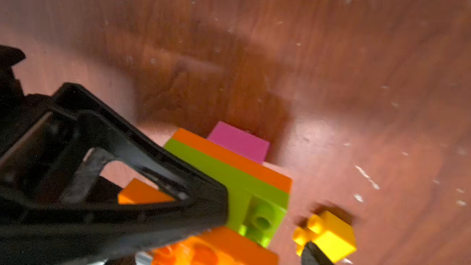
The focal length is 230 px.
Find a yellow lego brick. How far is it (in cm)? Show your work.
Position in the image: (327, 231)
Edges: (297, 247), (352, 229)
Span in the image = √((352 - 297)² + (247 - 229)²) = 58 px
Actual span ≈ 3.7 cm
Depth = focal length × actual span / span in the image = 230 × 3.7 / 58 = 14.7 cm
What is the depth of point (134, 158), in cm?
10.9
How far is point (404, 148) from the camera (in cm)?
11.6
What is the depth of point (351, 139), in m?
0.123
